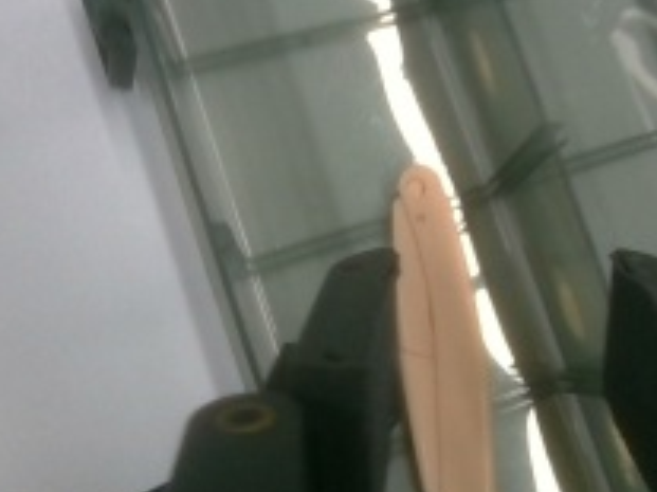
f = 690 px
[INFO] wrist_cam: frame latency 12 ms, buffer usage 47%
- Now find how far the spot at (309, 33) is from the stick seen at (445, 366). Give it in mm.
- About 85 millimeters, straight-line.
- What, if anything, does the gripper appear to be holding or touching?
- Possibly the slim peach-coloured strip beside its left finger
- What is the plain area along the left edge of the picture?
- A pale grey-white flat surface
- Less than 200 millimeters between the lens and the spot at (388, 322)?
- Yes.
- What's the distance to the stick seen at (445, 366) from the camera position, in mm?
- About 146 millimeters from the camera.
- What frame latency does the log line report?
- The log line reports a frame latency of 12 ms.
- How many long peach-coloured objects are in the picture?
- There is one long peach-coloured object.
